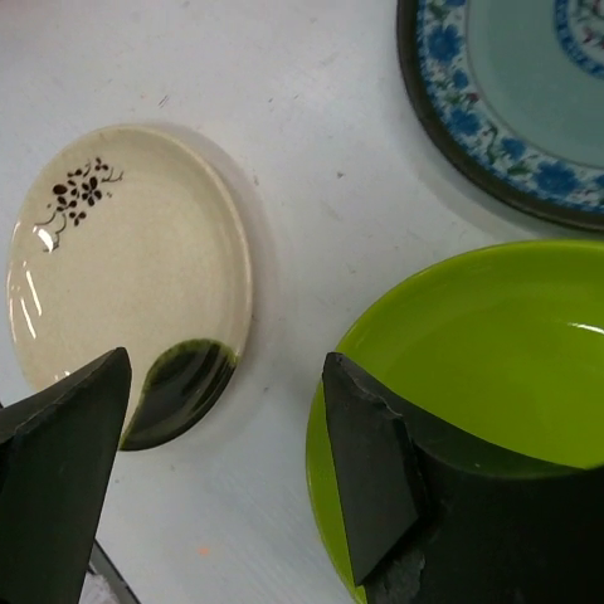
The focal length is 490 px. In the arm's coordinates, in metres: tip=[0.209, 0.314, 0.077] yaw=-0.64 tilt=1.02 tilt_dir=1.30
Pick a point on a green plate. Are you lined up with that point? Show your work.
Green plate: at (517, 340)
Where the gripper would land if lowered vertically: (303, 354)
Offset right in the picture: about 0.078 m
Offset up in the picture: about 0.008 m
Picture right, in the arm's axes = (cos(yaw), sin(yaw)) = (cos(-0.64), sin(-0.64)) = (0.802, -0.597)
Picture up, in the arm's axes = (-sin(yaw), cos(yaw)) = (0.597, 0.802)
Move = offset right * picture right + offset up * picture up = 0.078 * (0.802, -0.597) + 0.008 * (0.597, 0.802) = (0.067, -0.040) m
New position = tip + move = (0.209, 0.314) + (0.067, -0.040) = (0.276, 0.274) m
Distance to move = sqrt(0.067^2 + (-0.040)^2) = 0.078 m
Lined up (within 0.02 m)? 0.078 >= 0.02, so no
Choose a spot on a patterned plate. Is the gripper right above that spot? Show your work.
Patterned plate: at (529, 88)
Where the gripper would land if lowered vertically: (303, 354)
Offset right in the picture: about 0.082 m
Offset up in the picture: about 0.090 m
Picture right, in the arm's axes = (cos(yaw), sin(yaw)) = (cos(-0.64), sin(-0.64)) = (0.802, -0.597)
Picture up, in the arm's axes = (-sin(yaw), cos(yaw)) = (0.597, 0.802)
Move = offset right * picture right + offset up * picture up = 0.082 * (0.802, -0.597) + 0.090 * (0.597, 0.802) = (0.119, 0.023) m
New position = tip + move = (0.209, 0.314) + (0.119, 0.023) = (0.328, 0.337) m
Distance to move = sqrt(0.119^2 + 0.023^2) = 0.121 m
Lined up (within 0.02 m)? 0.121 >= 0.02, so no
